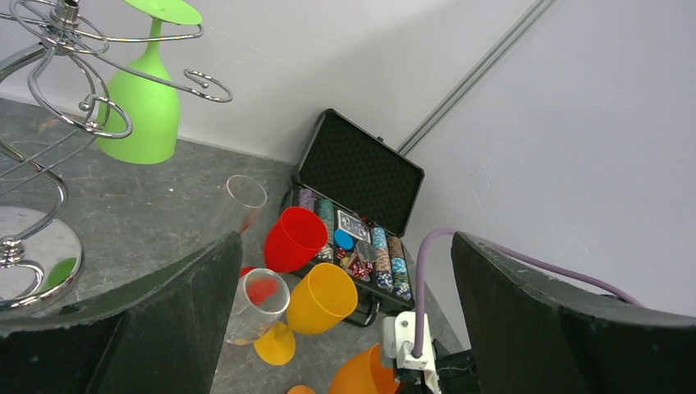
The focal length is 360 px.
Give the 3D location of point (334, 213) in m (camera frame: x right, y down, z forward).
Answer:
(-0.044, 0.034, 0.808)

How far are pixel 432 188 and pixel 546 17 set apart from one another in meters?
0.518

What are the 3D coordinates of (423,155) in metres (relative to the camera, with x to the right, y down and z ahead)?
(0.212, -0.131, 1.085)

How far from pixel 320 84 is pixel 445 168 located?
1.427 ft

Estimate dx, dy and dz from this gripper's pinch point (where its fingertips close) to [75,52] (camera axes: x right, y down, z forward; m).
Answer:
(-0.205, -0.128, 0.112)

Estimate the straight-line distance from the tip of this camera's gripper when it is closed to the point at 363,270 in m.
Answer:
0.601

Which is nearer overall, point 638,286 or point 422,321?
point 422,321

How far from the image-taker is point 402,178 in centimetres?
94.8

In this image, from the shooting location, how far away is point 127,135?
34.0cm

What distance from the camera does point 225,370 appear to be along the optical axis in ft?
1.595

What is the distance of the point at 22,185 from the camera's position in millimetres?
481

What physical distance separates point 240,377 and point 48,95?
0.571 m

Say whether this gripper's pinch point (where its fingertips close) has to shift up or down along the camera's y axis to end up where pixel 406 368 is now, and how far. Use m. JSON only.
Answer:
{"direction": "down", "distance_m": 0.131}

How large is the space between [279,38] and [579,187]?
28.01 inches

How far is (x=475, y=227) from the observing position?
3.064 feet

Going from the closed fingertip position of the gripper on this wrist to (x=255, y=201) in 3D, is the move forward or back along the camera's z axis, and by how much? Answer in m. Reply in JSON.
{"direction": "forward", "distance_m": 0.301}

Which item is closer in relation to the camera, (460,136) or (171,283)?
(171,283)

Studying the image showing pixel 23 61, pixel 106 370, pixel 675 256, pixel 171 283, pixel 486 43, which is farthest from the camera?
pixel 486 43

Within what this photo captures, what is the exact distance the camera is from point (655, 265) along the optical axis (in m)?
0.669

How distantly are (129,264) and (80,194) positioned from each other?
0.134 m

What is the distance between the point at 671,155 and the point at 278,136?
0.829 m

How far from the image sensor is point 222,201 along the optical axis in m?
0.427

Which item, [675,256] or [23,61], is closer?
[23,61]

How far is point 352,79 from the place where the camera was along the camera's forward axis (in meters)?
0.845

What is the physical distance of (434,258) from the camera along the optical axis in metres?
1.006

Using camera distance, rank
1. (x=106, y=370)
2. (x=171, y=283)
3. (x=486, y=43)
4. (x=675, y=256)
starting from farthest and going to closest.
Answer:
(x=486, y=43), (x=675, y=256), (x=171, y=283), (x=106, y=370)

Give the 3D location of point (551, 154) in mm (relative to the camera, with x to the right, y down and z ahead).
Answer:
(464, -102, 824)
